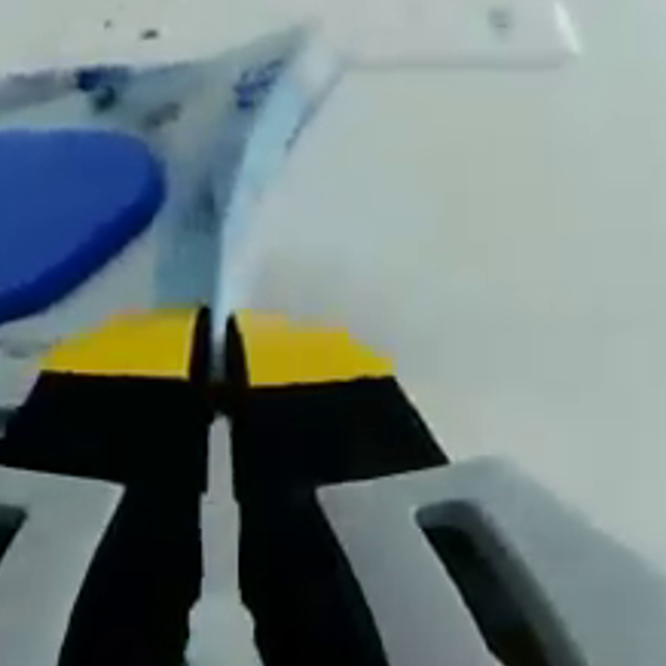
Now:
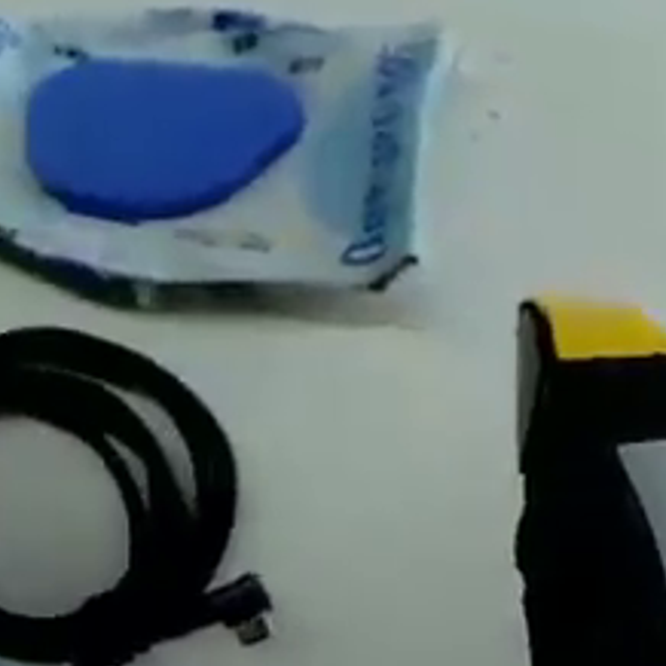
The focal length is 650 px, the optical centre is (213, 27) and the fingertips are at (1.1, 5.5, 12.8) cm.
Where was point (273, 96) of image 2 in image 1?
[126, 159]
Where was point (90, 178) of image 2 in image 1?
out of view
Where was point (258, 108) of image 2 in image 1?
[107, 176]
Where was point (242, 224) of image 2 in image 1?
[74, 323]
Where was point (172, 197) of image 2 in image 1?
out of view
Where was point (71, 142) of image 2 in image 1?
out of view
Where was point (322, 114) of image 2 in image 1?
[179, 177]
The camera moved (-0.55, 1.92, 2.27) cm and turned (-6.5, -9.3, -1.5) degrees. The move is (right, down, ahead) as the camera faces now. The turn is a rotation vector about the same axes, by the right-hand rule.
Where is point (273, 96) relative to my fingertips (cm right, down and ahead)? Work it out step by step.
Match in image 1: (126, 159)
Lens distortion: too large to triangulate
Estimated depth ≈ 22.5 cm
Right of the camera = (x - centre x) × depth / focal length = (273 - 213) × 22.5 / 650 = 2.1 cm
Down from the camera = (y - centre y) × depth / focal length = (96 - 27) × 22.5 / 650 = 2.4 cm
From the fingertips = (right, down, depth) - fingertips = (2.1, 2.4, 22.5) - (1.1, 5.5, 12.8) = (1.0, -3.1, 9.7) cm
Between the fingers? no
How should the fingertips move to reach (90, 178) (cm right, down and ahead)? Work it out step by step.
Match in image 1: out of view, so can't triangulate
Estimated depth ≈ 21.1 cm
Right of the camera ≈ -4.1 cm
Down from the camera ≈ 5.1 cm
From the fingertips = (right, down, depth) - fingertips = (-4.1, 5.1, 21.1) - (1.1, 5.5, 12.8) = (-5.2, -0.4, 8.3) cm
Between the fingers? no
